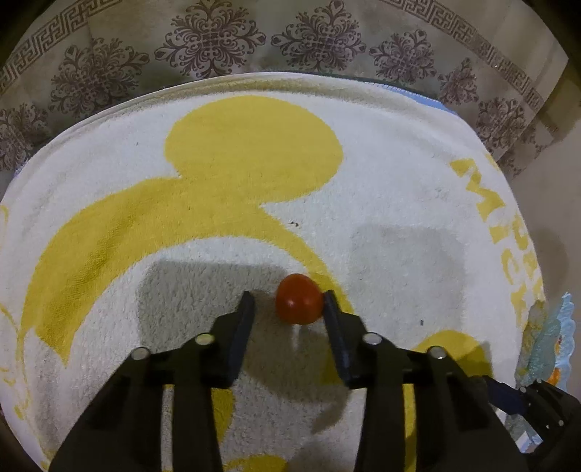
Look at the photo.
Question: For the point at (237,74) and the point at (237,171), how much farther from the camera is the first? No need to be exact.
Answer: 1 inch

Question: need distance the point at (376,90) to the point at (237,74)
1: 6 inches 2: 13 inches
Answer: 1

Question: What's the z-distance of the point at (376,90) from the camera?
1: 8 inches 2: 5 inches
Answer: 1

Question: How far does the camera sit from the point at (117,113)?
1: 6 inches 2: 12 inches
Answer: 1

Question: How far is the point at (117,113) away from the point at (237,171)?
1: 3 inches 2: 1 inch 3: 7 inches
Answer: 3

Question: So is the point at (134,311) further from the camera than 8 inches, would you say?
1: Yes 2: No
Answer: 2

